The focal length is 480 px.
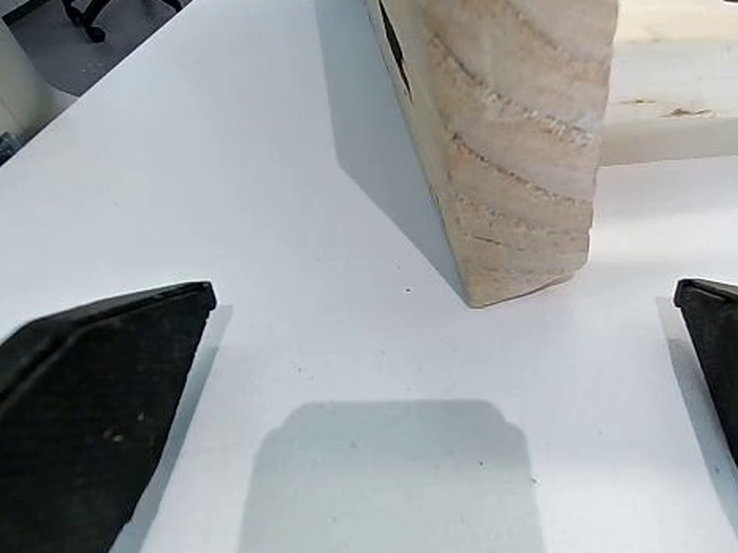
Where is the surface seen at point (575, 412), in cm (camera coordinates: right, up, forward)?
(4.0, -2.6, 8.9)

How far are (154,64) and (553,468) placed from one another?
250mm

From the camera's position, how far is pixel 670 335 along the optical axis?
95mm

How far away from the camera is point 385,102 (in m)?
0.18

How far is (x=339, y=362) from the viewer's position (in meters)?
0.11

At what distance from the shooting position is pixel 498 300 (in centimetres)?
10.6

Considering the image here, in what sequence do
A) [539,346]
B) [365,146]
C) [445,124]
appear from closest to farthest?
[445,124] < [539,346] < [365,146]

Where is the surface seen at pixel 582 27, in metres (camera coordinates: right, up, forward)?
(0.030, 0.036, 0.065)

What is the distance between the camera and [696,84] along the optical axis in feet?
0.35

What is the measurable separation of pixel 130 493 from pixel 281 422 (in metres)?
0.03

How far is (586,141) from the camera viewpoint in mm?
78

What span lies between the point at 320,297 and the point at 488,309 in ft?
0.13

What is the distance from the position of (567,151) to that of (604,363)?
0.04 metres

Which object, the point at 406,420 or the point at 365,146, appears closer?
the point at 406,420

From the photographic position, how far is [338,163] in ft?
0.52

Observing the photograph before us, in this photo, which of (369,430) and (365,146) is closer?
(369,430)

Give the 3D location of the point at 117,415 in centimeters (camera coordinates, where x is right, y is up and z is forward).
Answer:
(-3.7, -2.1, 7.8)

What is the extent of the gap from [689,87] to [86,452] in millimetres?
140

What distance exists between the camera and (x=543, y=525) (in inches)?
3.06

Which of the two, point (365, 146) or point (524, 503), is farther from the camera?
point (365, 146)

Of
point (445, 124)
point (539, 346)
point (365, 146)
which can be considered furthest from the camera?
point (365, 146)

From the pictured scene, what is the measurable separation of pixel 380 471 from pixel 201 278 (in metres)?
0.07

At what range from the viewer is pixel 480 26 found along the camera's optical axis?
0.212 ft
